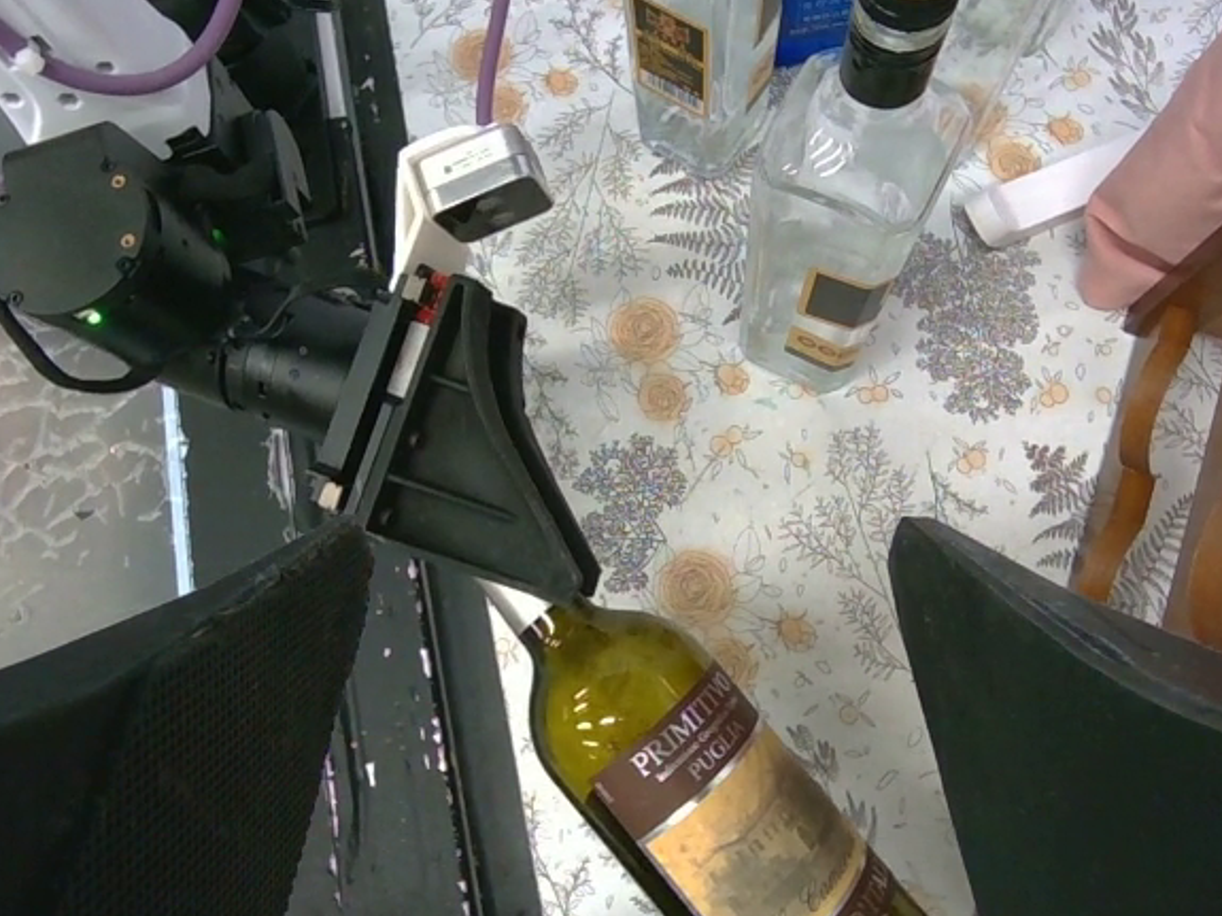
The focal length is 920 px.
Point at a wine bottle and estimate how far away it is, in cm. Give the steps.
Position in the image: (683, 778)
Edge pixels: (605, 836), (756, 712)
Span in the image = sqrt((756 - 605)^2 + (836 - 712)^2) = 195 px
Actual span ≈ 6.6 cm
Depth = focal length * actual span / span in the image = 920 * 6.6 / 195 = 31.1 cm
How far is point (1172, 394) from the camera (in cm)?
49.4
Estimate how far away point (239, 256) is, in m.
0.374
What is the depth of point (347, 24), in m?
0.597
